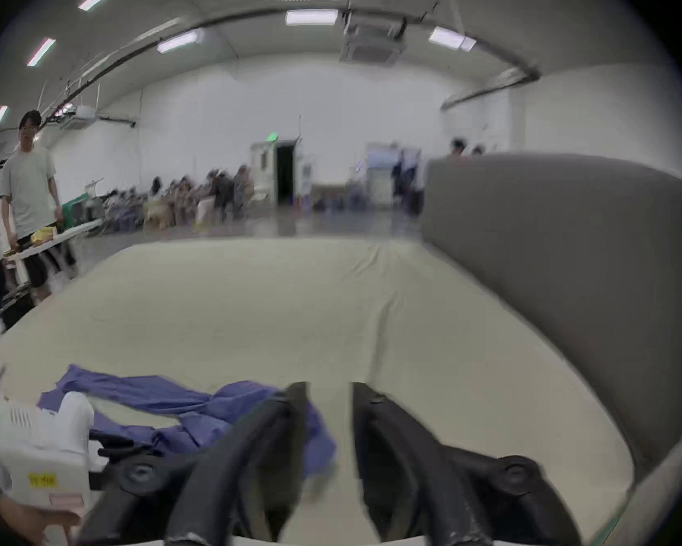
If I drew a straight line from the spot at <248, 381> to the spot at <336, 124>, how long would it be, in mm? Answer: Approx. 7290 mm
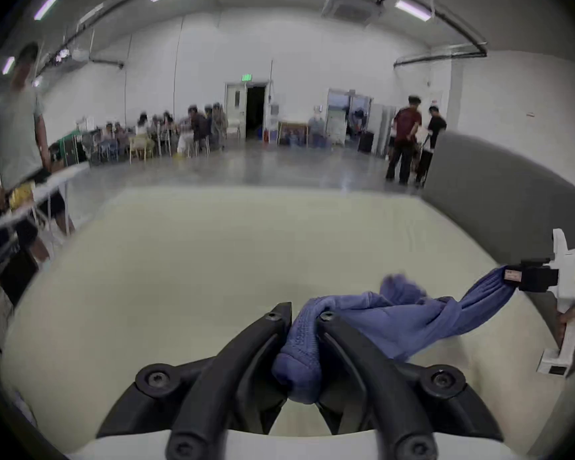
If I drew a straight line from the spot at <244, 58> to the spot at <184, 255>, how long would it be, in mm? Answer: Approx. 6960 mm
